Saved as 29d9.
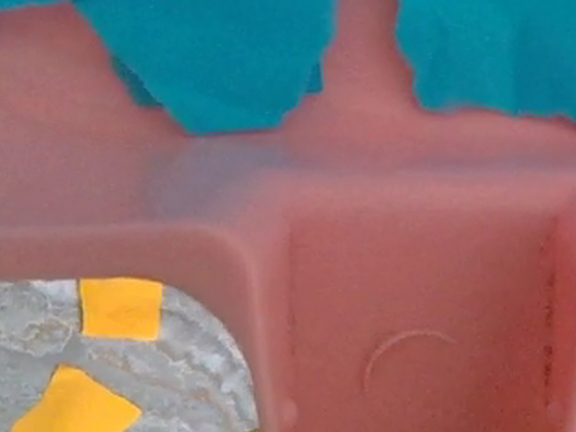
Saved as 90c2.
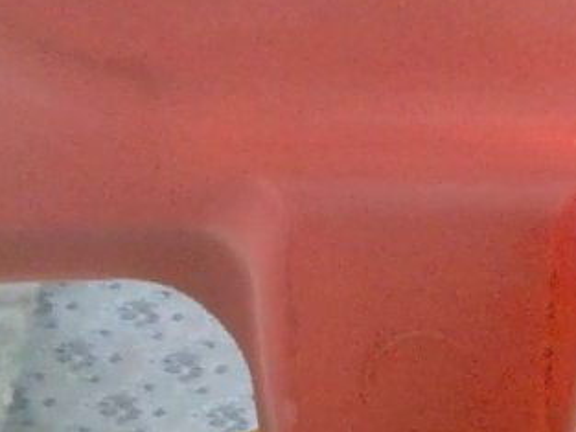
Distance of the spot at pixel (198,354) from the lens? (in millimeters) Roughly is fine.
926 millimetres

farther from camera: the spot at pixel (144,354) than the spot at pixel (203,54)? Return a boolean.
true

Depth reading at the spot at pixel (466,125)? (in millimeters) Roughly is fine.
70 millimetres

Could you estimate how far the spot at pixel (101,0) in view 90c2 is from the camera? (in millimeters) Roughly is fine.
80 millimetres

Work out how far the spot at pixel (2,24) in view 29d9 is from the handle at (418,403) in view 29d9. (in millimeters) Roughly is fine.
58 millimetres

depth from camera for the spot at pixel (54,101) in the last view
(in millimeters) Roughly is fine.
78 millimetres

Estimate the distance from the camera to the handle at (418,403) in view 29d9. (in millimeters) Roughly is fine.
61 millimetres

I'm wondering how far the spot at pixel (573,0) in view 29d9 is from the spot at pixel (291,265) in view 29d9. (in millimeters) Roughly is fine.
39 millimetres

